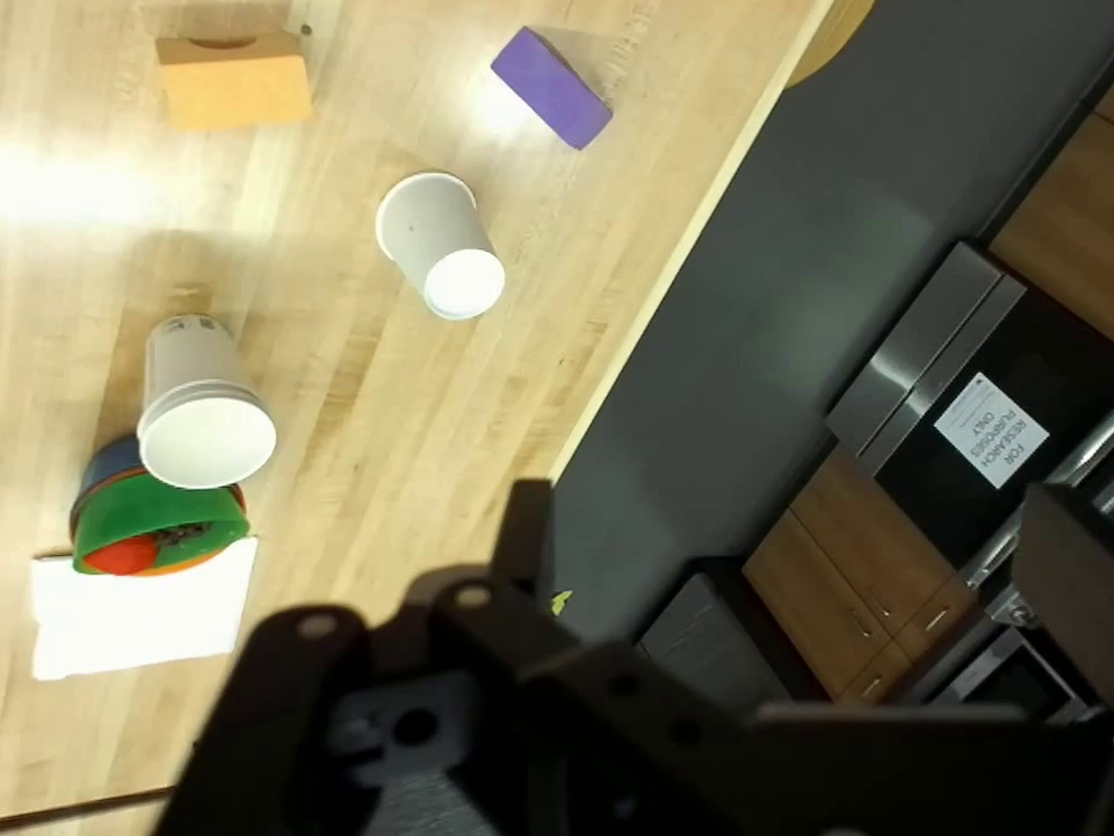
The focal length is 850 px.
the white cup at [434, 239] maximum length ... 11.5 centimeters.
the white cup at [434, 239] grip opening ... 6.6 centimeters.
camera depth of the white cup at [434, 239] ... 57.6 centimeters.
